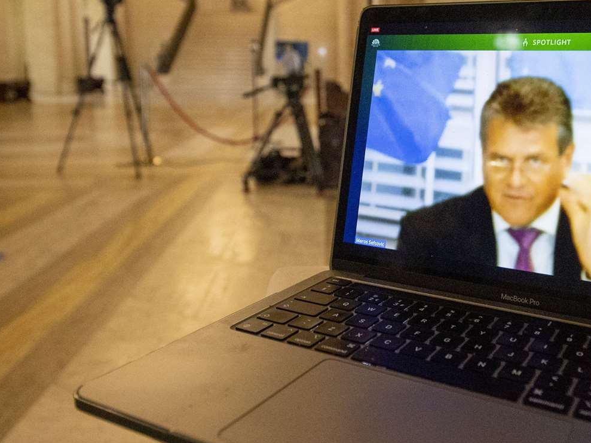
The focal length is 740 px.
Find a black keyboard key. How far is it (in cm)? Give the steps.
Position in the image: (441, 373)
Endpoints: (356, 354), (520, 393)
Apparent span = sqrt((520 - 356)^2 + (393 - 354)^2) = 169 px
Physical span ≈ 8.7 cm
Depth = focal length * physical span / apparent span = 740 * 8.7 / 169 = 38.1 cm
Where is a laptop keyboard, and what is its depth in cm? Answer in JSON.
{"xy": [527, 363], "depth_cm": 38.5}
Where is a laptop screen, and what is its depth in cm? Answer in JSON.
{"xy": [573, 159], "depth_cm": 45.5}
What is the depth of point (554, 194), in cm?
46.0
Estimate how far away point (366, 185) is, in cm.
52.7
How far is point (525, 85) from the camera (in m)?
0.48
